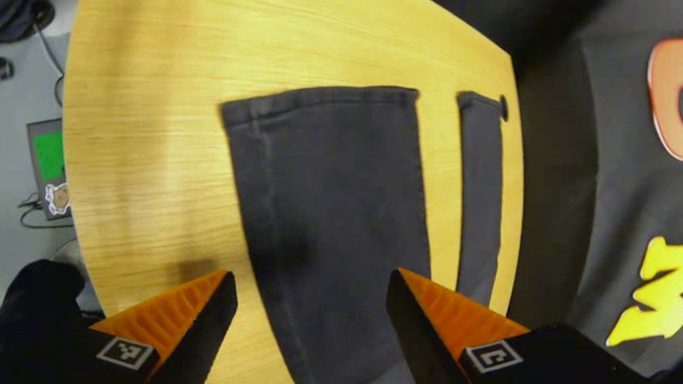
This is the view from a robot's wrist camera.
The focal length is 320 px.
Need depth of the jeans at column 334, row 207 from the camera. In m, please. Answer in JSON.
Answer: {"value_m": 0.222}
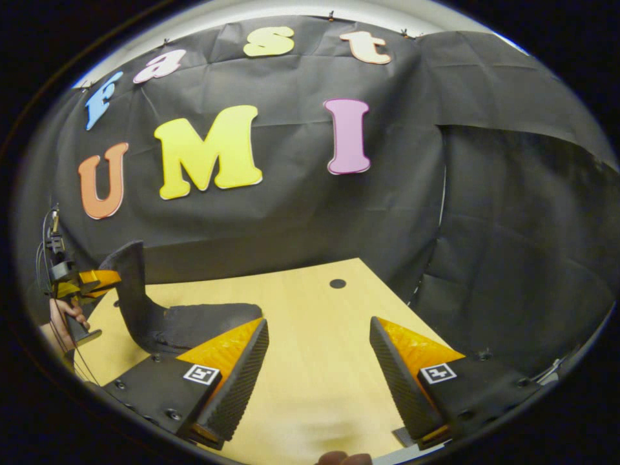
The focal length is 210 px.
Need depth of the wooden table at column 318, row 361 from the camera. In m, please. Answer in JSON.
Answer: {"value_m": 0.342}
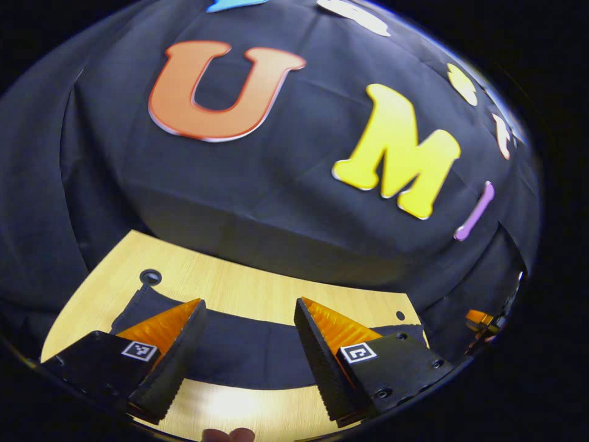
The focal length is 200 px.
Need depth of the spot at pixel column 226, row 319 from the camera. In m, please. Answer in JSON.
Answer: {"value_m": 0.363}
